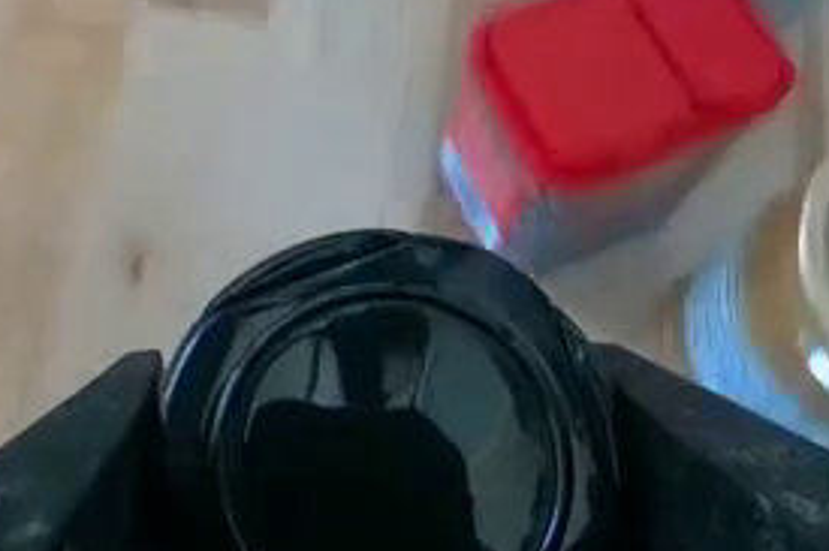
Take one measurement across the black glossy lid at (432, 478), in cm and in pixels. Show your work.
Physical size ~ 4.0 cm
Edge pixels: (170, 478), (613, 478)
Size in pixels = 613 - 170 = 443 px
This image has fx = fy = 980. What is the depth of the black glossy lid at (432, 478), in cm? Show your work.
Depth = focal length * physical size / size in pixels = 980 * 4.0 / 443 = 8.8 cm
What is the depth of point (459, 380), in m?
0.088
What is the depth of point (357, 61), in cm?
31.2
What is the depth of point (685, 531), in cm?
7.9
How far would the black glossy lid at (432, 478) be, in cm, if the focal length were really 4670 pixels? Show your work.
Depth = focal length * physical size / size in pixels = 4670 * 4.0 / 443 = 42.2 cm
